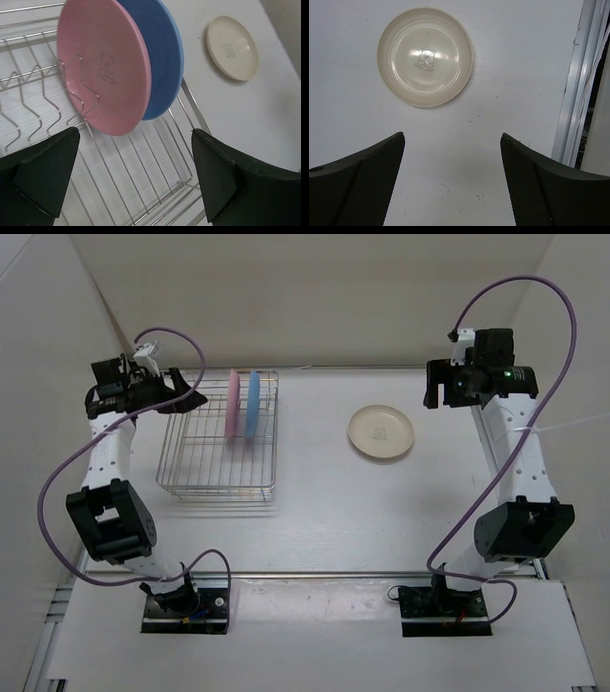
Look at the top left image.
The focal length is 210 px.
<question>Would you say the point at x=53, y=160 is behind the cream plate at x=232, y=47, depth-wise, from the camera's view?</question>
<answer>Nope.</answer>
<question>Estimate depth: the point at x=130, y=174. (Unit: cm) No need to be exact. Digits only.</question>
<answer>39</answer>
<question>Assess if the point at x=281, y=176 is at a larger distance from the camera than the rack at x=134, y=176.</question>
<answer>Nope.</answer>
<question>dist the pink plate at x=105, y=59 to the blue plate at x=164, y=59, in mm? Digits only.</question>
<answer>82</answer>
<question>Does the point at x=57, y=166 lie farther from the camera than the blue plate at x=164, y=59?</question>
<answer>Nope.</answer>
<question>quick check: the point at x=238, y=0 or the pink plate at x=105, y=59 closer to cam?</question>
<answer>pink plate at x=105, y=59</answer>
